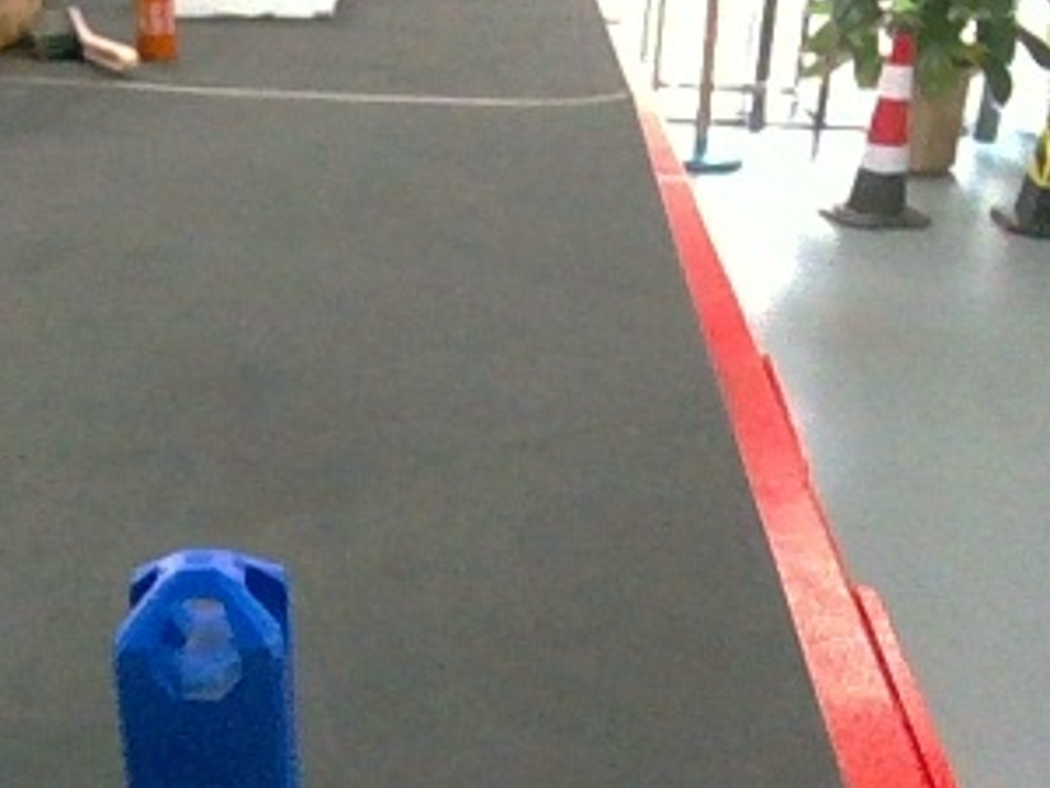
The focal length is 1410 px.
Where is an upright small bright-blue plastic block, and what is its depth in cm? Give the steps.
Pixel: (211, 719)
Edges: (120, 724), (294, 715)
Size in pixels = sqrt((294 - 120)^2 + (724 - 715)^2) = 174 px
Physical size: about 4.6 cm
Depth = focal length * physical size / size in pixels = 1410 * 4.6 / 174 = 37.3 cm
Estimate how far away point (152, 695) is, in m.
0.368
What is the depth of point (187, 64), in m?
1.589
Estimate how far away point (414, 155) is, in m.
1.210
